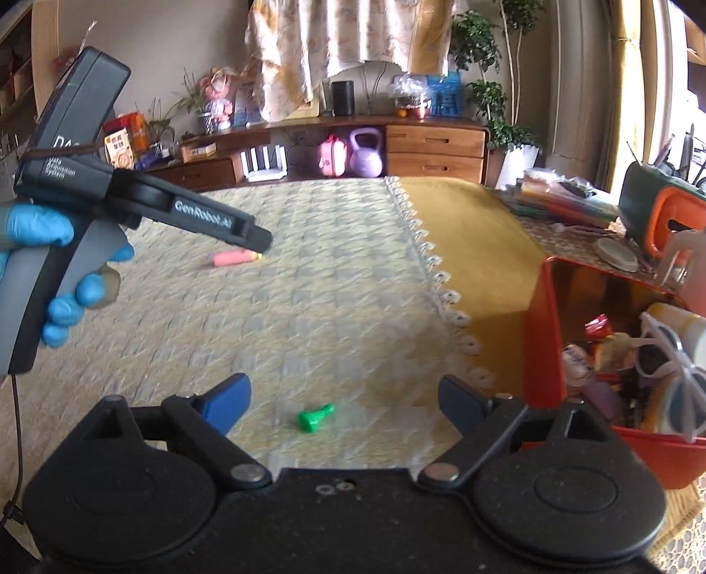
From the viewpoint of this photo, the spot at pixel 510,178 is 149 centimeters away.
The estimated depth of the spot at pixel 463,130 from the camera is 139 centimeters.
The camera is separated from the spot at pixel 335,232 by 44 centimeters.
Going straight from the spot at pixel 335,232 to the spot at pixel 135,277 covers 29 centimeters.
